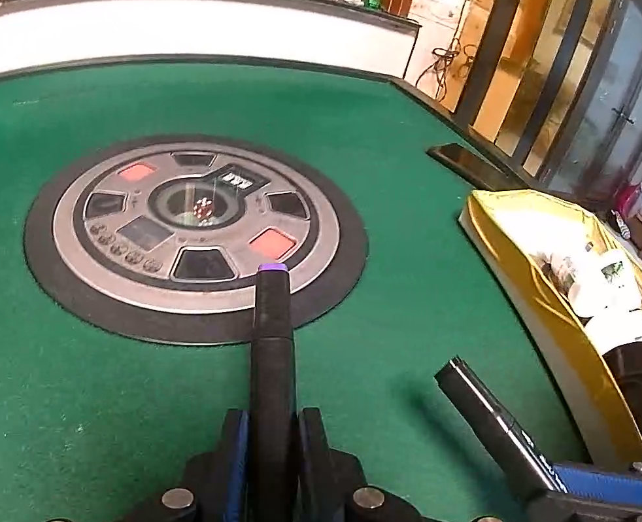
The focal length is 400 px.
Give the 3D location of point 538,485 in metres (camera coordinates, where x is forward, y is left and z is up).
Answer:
(0.120, -0.086, -0.080)

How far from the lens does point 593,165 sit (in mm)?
2695

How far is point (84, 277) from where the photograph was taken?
0.616 ft

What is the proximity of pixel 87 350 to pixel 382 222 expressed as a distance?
0.221 meters

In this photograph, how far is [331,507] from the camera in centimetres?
7.3

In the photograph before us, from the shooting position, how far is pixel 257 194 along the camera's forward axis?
11.20 inches

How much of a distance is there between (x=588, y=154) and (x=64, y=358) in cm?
339.6

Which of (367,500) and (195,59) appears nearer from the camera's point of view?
(367,500)

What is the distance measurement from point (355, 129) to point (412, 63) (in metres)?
1.275

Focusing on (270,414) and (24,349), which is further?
(24,349)

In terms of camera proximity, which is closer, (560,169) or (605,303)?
(605,303)

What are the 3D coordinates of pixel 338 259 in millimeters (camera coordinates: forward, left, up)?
(253, -11, 1)

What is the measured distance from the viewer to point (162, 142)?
318 millimetres

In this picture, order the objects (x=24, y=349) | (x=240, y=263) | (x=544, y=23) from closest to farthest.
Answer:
(x=24, y=349), (x=240, y=263), (x=544, y=23)

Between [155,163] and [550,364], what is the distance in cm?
31.7

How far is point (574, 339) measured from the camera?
20.7cm

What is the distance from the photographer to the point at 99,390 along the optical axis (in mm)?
145

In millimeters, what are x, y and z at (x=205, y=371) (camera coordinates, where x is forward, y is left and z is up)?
(168, 51, -48)

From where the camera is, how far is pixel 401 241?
0.291m

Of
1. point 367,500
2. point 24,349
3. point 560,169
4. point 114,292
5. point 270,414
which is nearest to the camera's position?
point 367,500

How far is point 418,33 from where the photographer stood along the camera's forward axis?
4.582ft

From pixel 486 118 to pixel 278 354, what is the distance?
1.630 m

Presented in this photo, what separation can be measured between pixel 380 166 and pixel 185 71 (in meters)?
0.320
